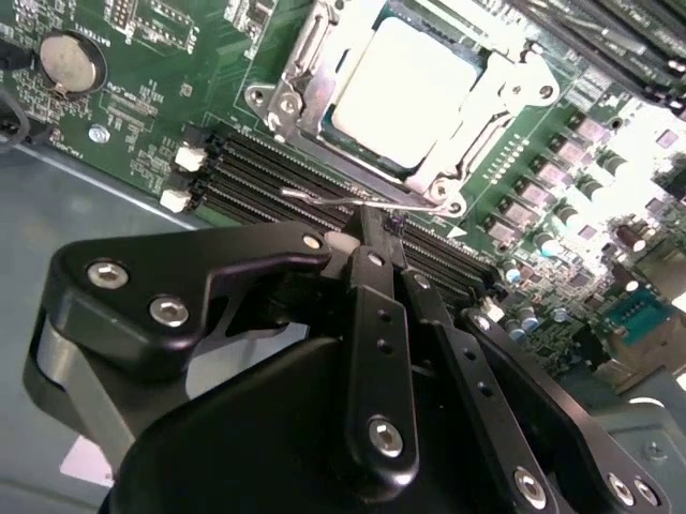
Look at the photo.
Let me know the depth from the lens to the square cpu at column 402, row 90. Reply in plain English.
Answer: Somewhere near 153 millimetres.
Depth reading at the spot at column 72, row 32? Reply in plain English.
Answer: The camera is 154 millimetres from the spot at column 72, row 32.
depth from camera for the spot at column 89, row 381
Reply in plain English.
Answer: Roughly 66 millimetres from the viewpoint.
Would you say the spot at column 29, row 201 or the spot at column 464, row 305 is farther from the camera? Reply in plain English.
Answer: The farther one is the spot at column 464, row 305.
